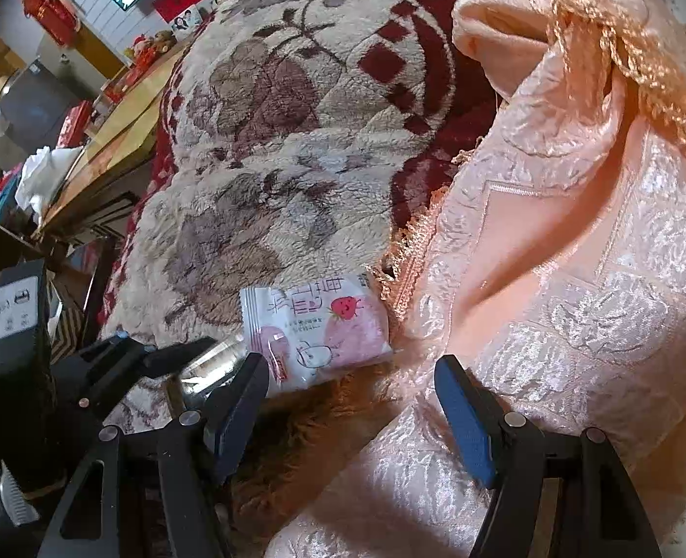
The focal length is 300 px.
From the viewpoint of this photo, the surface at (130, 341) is 166 millimetres away.
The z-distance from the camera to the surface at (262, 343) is 141 millimetres.
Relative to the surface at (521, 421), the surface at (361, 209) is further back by 137 millimetres.
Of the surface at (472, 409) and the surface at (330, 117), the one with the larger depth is the surface at (330, 117).
